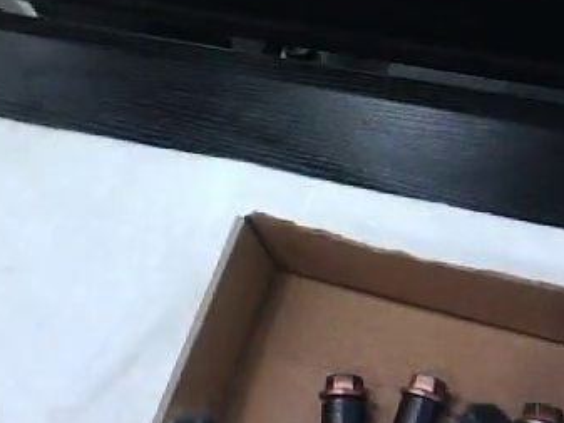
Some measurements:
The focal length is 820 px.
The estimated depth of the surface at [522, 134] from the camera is 344 millimetres.
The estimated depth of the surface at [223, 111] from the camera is 372 millimetres.
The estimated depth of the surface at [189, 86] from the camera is 381 millimetres.
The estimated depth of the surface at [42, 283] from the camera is 350 millimetres.
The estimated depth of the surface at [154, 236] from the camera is 350 millimetres.
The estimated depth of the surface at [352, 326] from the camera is 315 millimetres.
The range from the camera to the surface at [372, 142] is 354 millimetres.
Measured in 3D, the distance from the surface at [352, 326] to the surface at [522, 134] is 112 millimetres.
